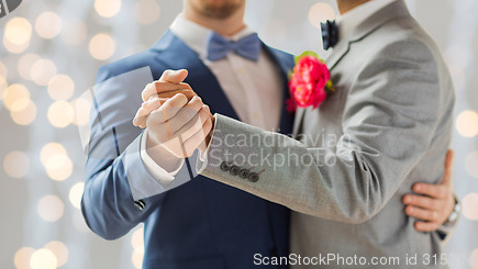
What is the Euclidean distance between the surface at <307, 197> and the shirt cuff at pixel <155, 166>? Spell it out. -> One foot.
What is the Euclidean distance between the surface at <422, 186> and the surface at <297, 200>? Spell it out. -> One foot.
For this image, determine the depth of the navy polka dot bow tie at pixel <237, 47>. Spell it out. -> Six feet.
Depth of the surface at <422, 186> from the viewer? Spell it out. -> Six feet.
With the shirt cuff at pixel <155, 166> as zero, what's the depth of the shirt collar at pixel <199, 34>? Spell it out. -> One foot.
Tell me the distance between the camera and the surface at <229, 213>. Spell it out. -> Six feet.
